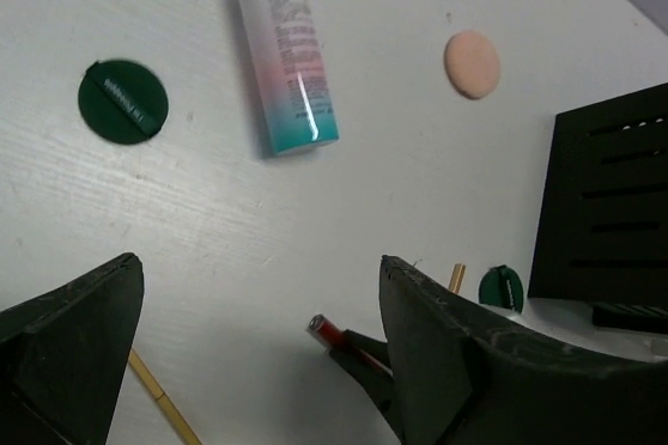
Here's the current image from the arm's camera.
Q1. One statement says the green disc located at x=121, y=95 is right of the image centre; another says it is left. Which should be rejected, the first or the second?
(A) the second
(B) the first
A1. (B)

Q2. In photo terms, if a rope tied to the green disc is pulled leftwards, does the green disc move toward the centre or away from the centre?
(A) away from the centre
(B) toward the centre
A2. (A)

